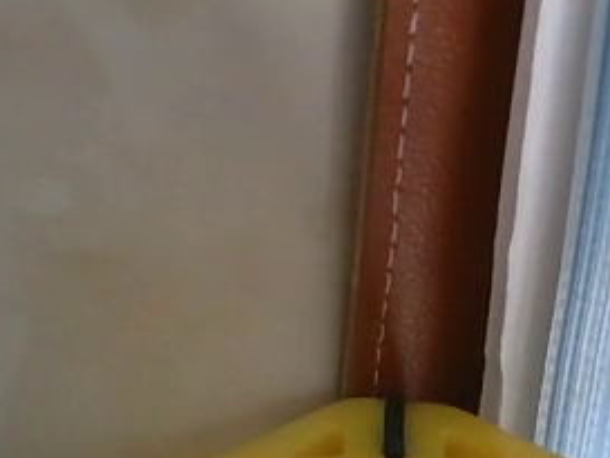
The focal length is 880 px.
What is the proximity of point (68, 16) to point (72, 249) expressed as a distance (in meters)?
0.019

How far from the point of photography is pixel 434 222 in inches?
3.29

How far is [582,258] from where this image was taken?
0.082m

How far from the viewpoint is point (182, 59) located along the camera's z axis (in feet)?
0.237

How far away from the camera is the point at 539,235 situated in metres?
0.082

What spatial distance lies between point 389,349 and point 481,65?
1.18 inches

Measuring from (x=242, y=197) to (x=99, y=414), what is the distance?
2.3 centimetres

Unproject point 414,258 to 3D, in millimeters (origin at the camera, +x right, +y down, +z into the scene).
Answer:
(11, 3, 85)

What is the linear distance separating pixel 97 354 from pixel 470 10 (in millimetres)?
44

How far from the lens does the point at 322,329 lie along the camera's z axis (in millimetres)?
91

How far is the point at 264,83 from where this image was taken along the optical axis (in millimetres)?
77

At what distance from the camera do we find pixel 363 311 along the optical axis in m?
0.088

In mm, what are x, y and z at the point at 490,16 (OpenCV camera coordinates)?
(17, -19, 76)

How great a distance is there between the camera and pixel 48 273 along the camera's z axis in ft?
0.246

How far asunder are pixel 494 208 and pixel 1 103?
46 millimetres

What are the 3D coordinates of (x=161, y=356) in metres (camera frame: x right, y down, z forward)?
(-0.013, 0.011, 0.083)

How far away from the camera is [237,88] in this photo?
7.6 centimetres

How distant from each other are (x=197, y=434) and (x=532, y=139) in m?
0.043
